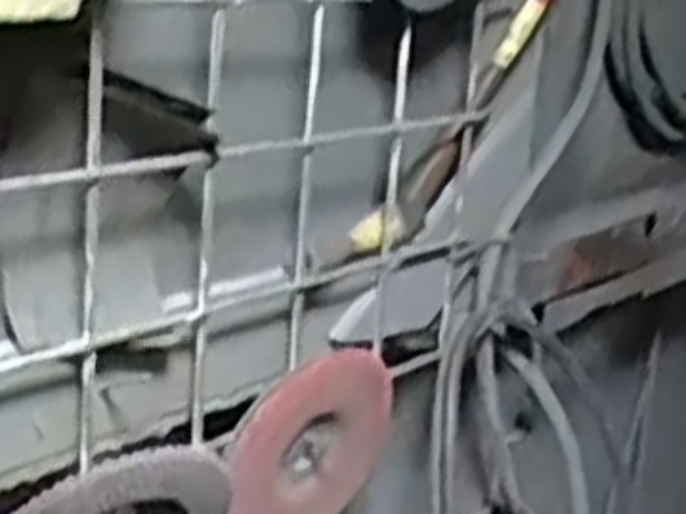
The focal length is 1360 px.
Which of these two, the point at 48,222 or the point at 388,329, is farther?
the point at 388,329

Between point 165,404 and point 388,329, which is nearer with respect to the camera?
point 165,404

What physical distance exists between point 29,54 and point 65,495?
0.13 metres

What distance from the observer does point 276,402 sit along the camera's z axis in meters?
0.49

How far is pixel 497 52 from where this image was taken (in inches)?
23.48

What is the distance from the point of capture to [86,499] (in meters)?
0.42

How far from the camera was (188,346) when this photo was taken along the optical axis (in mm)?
481

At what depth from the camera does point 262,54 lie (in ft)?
1.72

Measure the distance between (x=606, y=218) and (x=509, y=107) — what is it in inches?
12.43

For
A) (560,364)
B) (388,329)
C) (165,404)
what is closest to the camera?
(165,404)

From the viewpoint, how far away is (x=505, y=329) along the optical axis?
0.63 metres

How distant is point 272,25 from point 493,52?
0.12 metres

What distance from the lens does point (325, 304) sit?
54.5cm

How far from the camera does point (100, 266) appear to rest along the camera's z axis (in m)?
0.45

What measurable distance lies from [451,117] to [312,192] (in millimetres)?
88

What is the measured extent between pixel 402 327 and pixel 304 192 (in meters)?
0.10

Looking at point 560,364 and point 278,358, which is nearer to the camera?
point 278,358

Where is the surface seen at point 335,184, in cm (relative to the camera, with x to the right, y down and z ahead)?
(-0.3, -2.9, 54.8)

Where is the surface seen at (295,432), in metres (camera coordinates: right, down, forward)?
(-0.018, 0.066, 0.508)

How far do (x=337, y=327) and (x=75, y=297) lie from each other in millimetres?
142

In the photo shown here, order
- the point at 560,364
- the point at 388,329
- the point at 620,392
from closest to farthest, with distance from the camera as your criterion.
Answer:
1. the point at 388,329
2. the point at 560,364
3. the point at 620,392

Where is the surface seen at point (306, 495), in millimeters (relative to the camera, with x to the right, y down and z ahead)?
(-14, 95, 536)

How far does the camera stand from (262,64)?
20.59 inches
